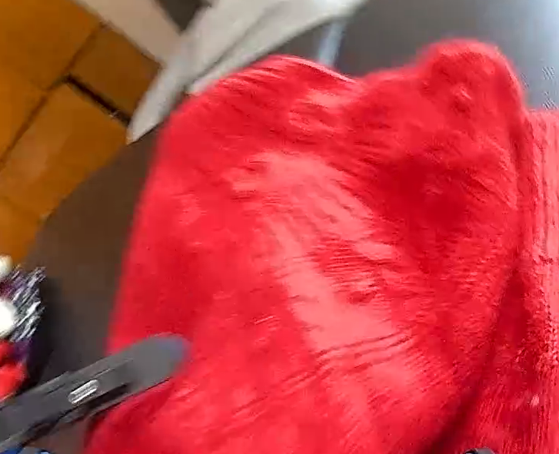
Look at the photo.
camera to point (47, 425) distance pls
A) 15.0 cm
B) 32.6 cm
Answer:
A) 15.0 cm
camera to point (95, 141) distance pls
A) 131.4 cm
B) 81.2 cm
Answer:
A) 131.4 cm
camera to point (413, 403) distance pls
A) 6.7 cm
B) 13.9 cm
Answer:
B) 13.9 cm
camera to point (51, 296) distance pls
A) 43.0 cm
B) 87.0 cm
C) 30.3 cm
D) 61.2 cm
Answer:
D) 61.2 cm
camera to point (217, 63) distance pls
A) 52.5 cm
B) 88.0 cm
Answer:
B) 88.0 cm
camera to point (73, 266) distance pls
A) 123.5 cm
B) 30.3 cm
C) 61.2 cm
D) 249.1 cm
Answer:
C) 61.2 cm
